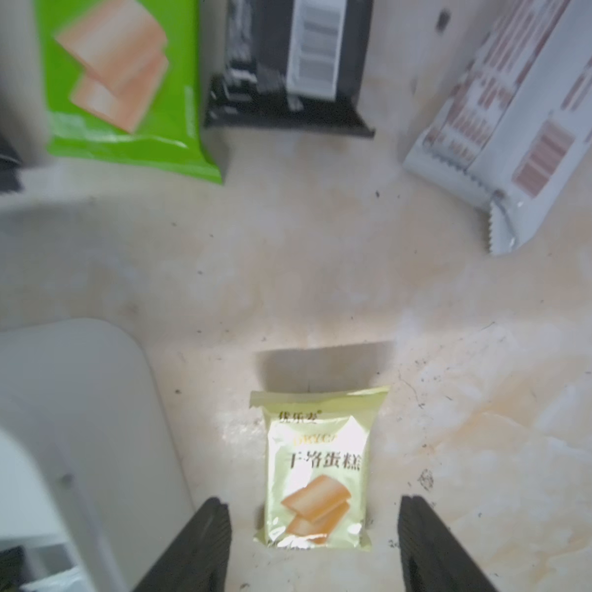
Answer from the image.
Operator: Nudge the barcode-up packet near (300, 67) a little rightward in the picture: are the white packet near (532, 102) and the barcode-up packet near (300, 67) then further apart or closer together?
Robot: closer together
Operator: If the white packet near (532, 102) and the pale yellow packet near (318, 467) traded places in a tray, with the pale yellow packet near (318, 467) moving to where the white packet near (532, 102) is, which way in the image would the pale yellow packet near (318, 467) move, left or right?
Robot: right
